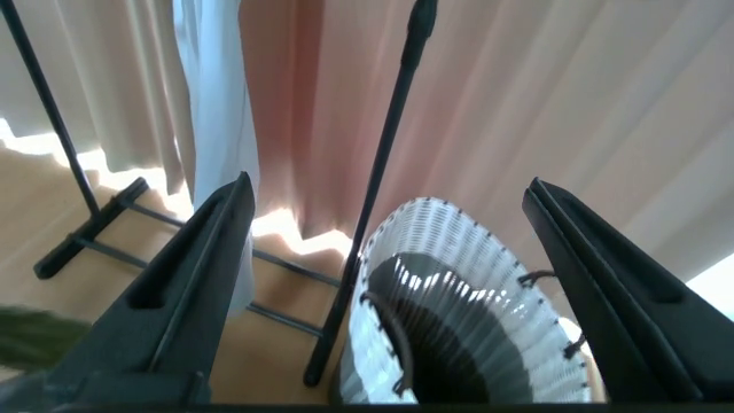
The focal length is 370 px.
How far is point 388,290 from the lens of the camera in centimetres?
87.4
